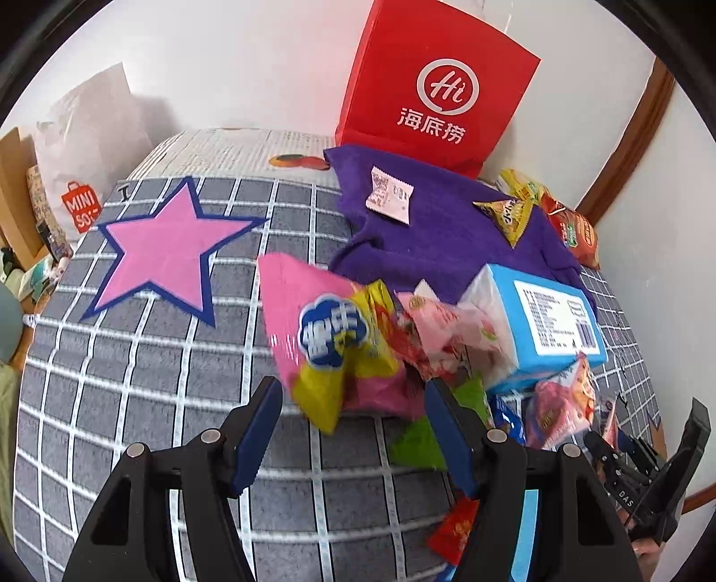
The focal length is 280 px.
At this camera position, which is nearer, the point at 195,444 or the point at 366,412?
the point at 195,444

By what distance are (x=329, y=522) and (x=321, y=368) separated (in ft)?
0.297

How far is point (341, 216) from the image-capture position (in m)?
0.266

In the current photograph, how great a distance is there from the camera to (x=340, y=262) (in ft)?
0.648

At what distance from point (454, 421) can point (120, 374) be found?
0.636 ft

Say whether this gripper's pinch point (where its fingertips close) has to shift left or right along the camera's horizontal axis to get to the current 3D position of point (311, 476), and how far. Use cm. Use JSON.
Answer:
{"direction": "left", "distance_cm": 2.3}

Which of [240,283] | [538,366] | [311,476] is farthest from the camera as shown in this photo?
[240,283]

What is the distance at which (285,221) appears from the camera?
243 millimetres

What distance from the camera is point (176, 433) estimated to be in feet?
0.415

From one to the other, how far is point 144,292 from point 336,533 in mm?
213

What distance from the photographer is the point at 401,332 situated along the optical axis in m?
0.174

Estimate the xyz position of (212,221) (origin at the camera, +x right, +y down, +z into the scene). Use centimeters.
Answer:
(-13.1, -8.4, 22.4)

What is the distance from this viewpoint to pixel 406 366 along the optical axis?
0.534 feet

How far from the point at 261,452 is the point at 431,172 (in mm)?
370

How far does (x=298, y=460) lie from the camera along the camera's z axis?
0.140m

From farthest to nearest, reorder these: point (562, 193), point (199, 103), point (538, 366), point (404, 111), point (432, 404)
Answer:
point (562, 193) → point (199, 103) → point (404, 111) → point (538, 366) → point (432, 404)

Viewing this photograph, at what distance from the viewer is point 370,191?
0.887 feet

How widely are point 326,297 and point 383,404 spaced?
6.7 cm

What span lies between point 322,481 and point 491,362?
0.139 metres

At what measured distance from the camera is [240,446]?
70 millimetres

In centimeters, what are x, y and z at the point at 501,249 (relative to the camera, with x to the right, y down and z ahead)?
(19.5, -8.1, 31.5)

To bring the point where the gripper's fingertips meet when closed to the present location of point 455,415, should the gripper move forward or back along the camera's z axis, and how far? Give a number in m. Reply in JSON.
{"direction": "back", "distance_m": 0.047}

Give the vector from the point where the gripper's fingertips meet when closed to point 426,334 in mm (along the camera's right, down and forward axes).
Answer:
(43, -22, 23)

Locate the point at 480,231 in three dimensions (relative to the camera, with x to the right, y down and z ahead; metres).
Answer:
(0.167, -0.104, 0.321)

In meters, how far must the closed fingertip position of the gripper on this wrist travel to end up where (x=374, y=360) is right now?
0.017

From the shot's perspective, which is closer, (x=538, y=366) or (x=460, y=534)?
(x=460, y=534)

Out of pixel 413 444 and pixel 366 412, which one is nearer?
pixel 413 444
